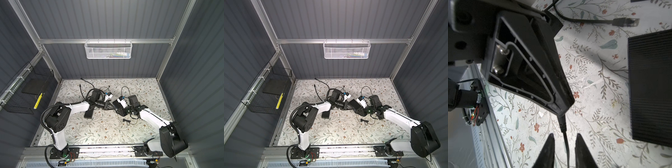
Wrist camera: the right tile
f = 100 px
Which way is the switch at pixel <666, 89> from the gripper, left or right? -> right
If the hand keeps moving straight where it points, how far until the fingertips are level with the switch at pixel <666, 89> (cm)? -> ~4.6 centimeters
